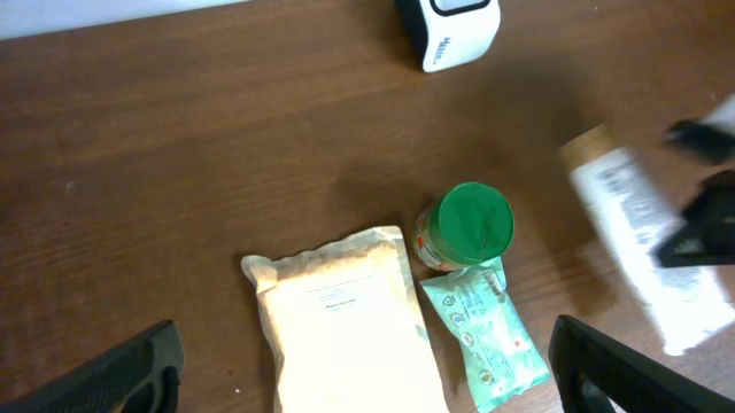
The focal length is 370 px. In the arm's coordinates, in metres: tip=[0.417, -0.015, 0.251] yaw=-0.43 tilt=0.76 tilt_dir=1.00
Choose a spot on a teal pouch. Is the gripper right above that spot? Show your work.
Teal pouch: at (507, 368)
Where the gripper would land: (329, 325)
Gap right in the image ≈ 0.153 m
Gap up in the image ≈ -0.034 m
Image right, in the arm's axes = (cos(yaw), sin(yaw)) = (cos(-0.43), sin(-0.43)) = (0.909, -0.417)
Image up, in the arm's axes = (-sin(yaw), cos(yaw)) = (0.417, 0.909)
Move = gap right · image right + gap up · image up = 0.153 · (0.909, -0.417) + (-0.034) · (0.417, 0.909) = (0.125, -0.095) m
Goal = tip + move = (0.417, -0.015) + (0.125, -0.095) = (0.542, -0.110) m
Distance to move = √(0.125² + (-0.095)²) = 0.157 m
Lined up (within 0.02 m)? 0.157 ≥ 0.02, so no
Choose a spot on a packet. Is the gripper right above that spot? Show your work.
Packet: at (340, 311)
Where the gripper would land: (329, 325)
Gap right in the image ≈ 0.009 m
Gap up in the image ≈ 0.012 m
Image right, in the arm's axes = (cos(yaw), sin(yaw)) = (cos(-0.43), sin(-0.43)) = (0.909, -0.417)
Image up, in the arm's axes = (-sin(yaw), cos(yaw)) = (0.417, 0.909)
Move = gap right · image right + gap up · image up = 0.009 · (0.909, -0.417) + 0.012 · (0.417, 0.909) = (0.013, 0.007) m
Goal = tip + move = (0.417, -0.015) + (0.013, 0.007) = (0.430, -0.008) m
Distance to move = √(0.013² + 0.007²) = 0.015 m
Lined up (within 0.02 m)? 0.015 < 0.02, so yes
